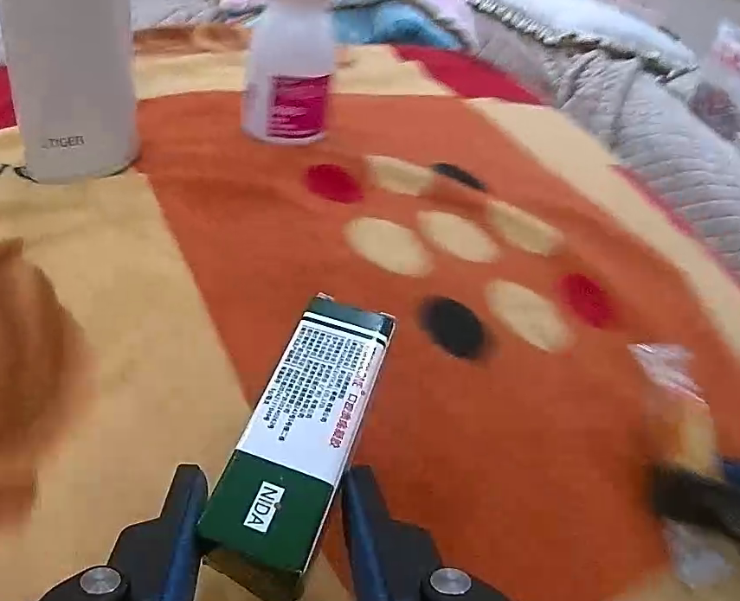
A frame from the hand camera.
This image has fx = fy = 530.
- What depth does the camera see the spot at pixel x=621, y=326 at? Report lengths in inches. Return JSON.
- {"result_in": 9.4}
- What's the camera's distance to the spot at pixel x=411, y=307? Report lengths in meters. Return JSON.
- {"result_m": 0.215}
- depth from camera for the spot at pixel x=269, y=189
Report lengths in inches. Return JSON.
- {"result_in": 9.9}
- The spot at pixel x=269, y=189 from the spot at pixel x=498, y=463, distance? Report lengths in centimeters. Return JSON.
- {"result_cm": 16.3}
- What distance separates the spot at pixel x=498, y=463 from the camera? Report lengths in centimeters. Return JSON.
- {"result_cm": 17.2}
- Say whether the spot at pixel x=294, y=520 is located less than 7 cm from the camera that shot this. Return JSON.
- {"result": false}
